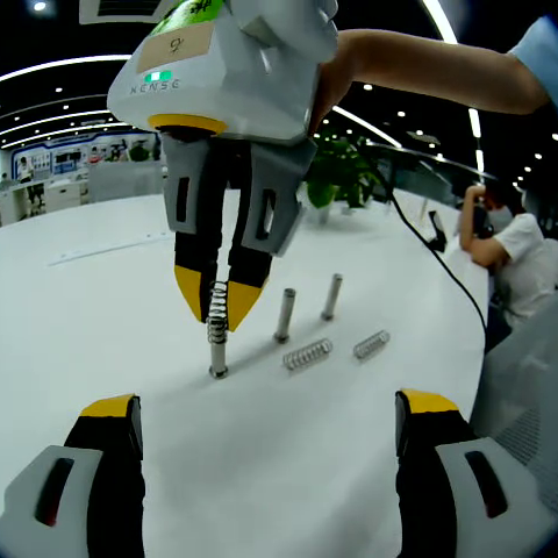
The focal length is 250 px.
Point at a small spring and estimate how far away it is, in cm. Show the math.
Pixel: (216, 322)
Opposite edges: (217, 281), (217, 343)
Size in the image = 343 − 281 = 62 px
Actual size ≈ 4.7 cm
Depth = focal length × actual size ÷ size in the image = 250 × 4.7 ÷ 62 = 19.0 cm
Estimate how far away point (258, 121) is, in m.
0.07
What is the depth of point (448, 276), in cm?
50.7
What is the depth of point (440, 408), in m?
0.07
